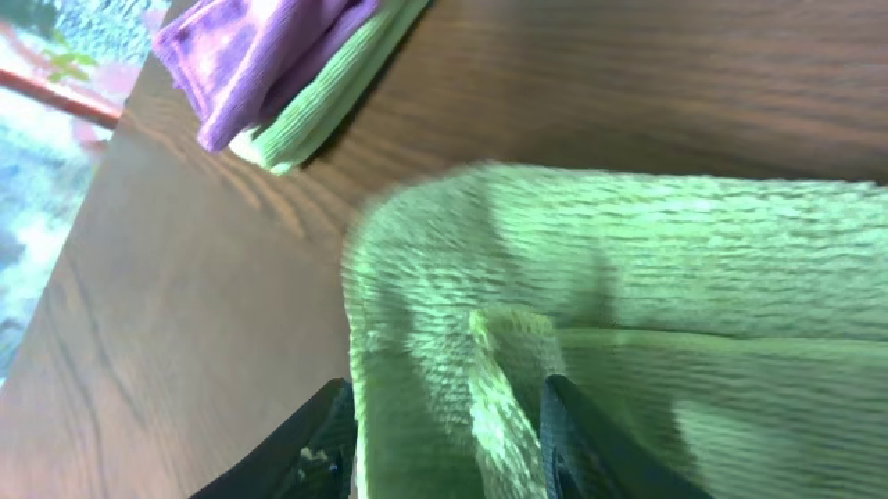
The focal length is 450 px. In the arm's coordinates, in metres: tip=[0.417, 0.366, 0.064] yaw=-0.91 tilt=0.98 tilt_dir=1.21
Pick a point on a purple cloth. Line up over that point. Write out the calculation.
Purple cloth: pixel (251, 49)
Where the gripper would land: (489, 413)
Gap right in the picture ≈ -0.126 m
Gap up in the picture ≈ 0.174 m
Picture right, in the arm's axes = (cos(yaw), sin(yaw)) = (cos(-0.91), sin(-0.91)) = (0.614, -0.790)
Picture up, in the arm's axes = (-sin(yaw), cos(yaw)) = (0.790, 0.614)
Move = gap right · picture right + gap up · picture up = -0.126 · (0.614, -0.790) + 0.174 · (0.790, 0.614) = (0.060, 0.206) m
Goal = tip + move = (0.417, 0.366) + (0.060, 0.206) = (0.477, 0.572) m
Distance to move = √(0.060² + 0.206²) = 0.215 m
Lined up before moving (within 0.02 m)? 0.215 ≥ 0.02, so no
